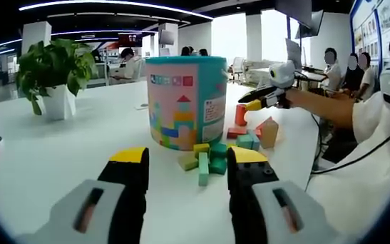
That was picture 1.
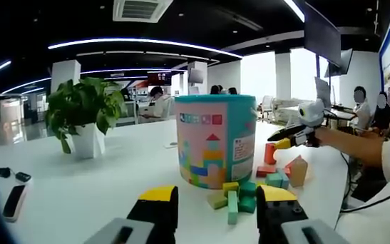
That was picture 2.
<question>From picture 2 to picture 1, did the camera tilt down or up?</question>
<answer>down</answer>
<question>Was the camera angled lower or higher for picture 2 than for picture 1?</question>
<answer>higher</answer>
